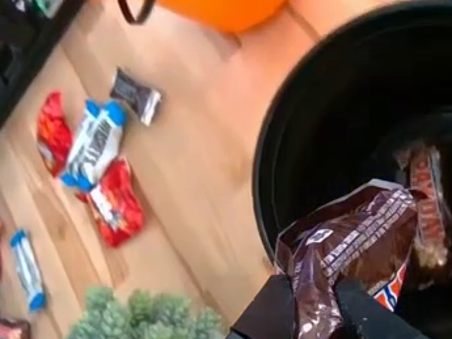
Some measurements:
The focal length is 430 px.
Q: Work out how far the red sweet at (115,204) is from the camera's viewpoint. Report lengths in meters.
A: The depth is 0.407 m.
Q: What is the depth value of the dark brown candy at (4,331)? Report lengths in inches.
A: 18.9 in, roughly.
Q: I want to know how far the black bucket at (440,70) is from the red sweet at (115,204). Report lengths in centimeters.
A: My estimate is 31.2 cm.
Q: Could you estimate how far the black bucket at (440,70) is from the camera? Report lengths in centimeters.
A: I'd say 21.9 cm.
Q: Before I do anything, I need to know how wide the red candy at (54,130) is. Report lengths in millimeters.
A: The red candy at (54,130): about 35 mm.
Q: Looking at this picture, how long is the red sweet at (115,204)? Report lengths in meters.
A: Roughly 0.074 m at its longest.
